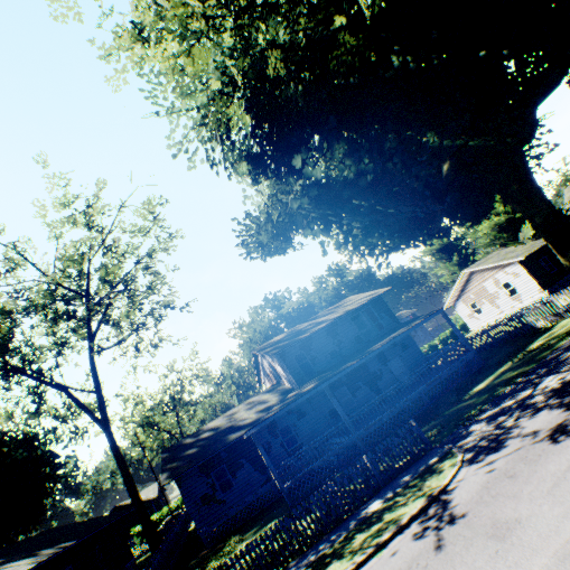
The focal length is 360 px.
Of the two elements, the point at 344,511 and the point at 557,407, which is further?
the point at 344,511

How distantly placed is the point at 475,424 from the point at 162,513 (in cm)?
5340

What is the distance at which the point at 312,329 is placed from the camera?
1070 inches

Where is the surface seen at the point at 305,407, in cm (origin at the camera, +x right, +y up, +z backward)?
(142, -873, -2520)

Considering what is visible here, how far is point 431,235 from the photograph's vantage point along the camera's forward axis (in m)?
20.1

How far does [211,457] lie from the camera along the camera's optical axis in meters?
22.8

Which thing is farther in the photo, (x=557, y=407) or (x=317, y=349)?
(x=317, y=349)

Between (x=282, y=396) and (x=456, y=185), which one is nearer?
(x=282, y=396)

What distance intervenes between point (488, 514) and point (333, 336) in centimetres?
2022

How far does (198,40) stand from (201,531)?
24.6m

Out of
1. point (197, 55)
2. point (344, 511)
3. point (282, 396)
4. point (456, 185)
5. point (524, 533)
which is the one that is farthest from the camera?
point (456, 185)

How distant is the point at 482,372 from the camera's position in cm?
2157

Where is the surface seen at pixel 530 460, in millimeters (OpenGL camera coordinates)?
(6052, -4359, -8810)

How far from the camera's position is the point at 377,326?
29.2 metres

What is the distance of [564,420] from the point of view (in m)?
9.73

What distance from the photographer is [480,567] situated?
6364 mm

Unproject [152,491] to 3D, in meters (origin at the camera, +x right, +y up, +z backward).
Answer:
(-24.53, -38.29, -64.42)

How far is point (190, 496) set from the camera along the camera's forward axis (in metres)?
21.7

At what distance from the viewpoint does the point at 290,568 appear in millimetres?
10938

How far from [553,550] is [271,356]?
2349cm

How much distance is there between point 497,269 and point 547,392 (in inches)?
1016

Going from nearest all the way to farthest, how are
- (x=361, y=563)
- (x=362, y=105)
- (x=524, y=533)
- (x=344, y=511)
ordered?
1. (x=524, y=533)
2. (x=361, y=563)
3. (x=344, y=511)
4. (x=362, y=105)

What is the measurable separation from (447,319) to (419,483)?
1527cm
